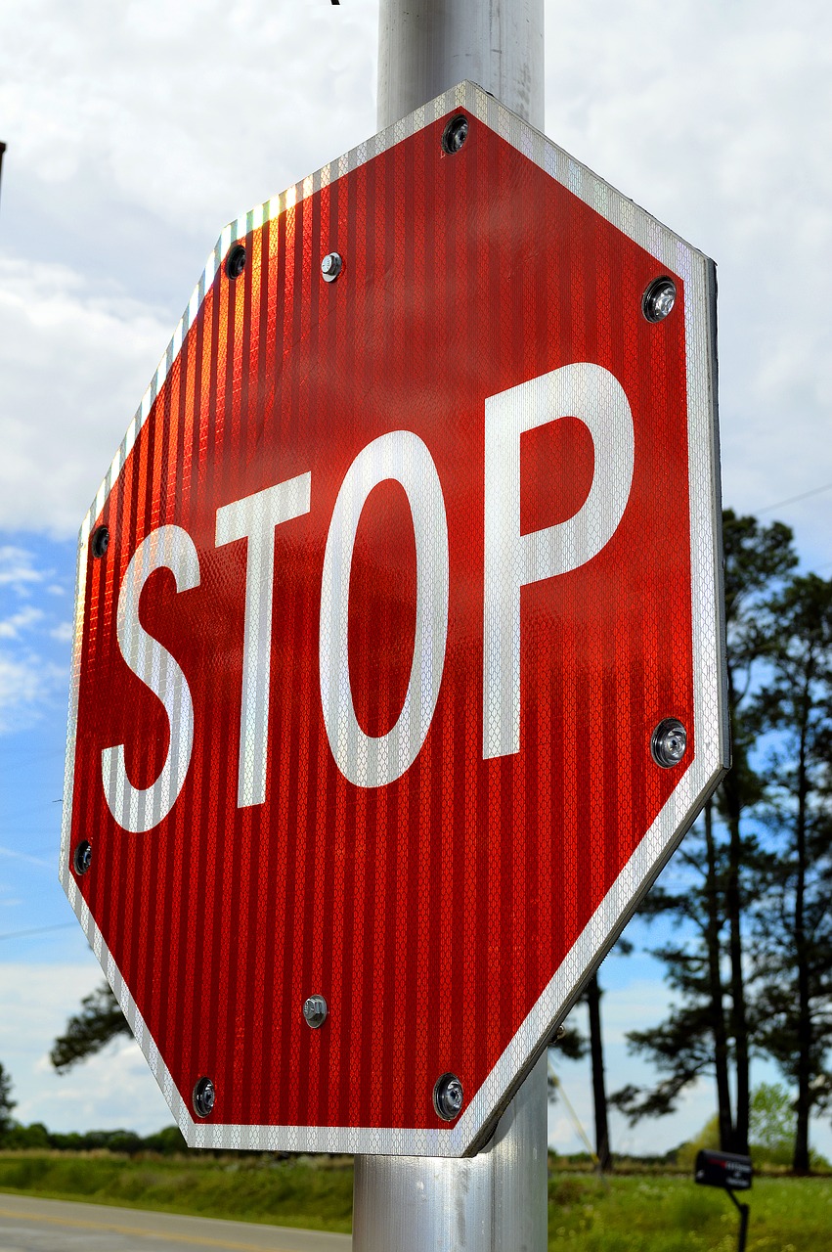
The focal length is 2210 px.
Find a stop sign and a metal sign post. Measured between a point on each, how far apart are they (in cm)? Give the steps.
Stop sign: pixel (399, 640), depth ≈ 164.0 cm
Metal sign post: pixel (519, 1140), depth ≈ 163.2 cm
Gap in the image plane ≈ 37.9 cm
Depth gap = 164.0 - 163.2 = 0.8 cm
Total distance = sqrt(gap in the image plane^2 + depth gap^2) = sqrt(37.9^2 + 0.8^2) = 37.9 cm
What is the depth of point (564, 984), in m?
1.437
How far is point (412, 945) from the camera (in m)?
1.567
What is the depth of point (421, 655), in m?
1.618
